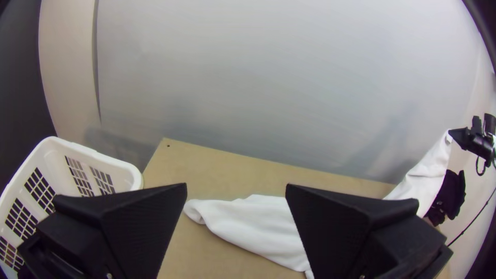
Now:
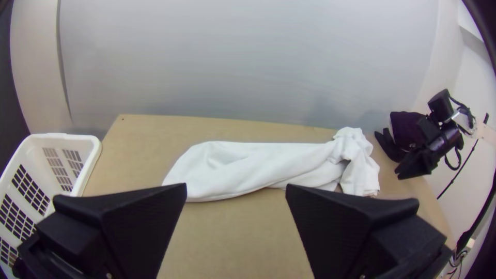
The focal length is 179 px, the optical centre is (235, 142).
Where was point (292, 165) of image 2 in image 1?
hidden
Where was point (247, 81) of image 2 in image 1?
[307, 122]
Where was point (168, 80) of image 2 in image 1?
[223, 106]
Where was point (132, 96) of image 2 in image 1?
[177, 114]
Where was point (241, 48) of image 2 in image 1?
[310, 87]
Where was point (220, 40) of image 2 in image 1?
[290, 73]
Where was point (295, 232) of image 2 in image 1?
out of view
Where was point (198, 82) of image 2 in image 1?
[257, 115]
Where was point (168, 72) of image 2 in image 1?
[224, 97]
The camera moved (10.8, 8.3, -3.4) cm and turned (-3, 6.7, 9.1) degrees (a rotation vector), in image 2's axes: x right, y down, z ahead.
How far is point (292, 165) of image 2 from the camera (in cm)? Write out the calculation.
Match in image 1: hidden, so can't triangulate
Depth by eye ≈ 32.9 cm
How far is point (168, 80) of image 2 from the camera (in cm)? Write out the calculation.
Match in image 1: (223, 106)
Lens distortion: too large to triangulate
Depth by eye ≈ 53.3 cm
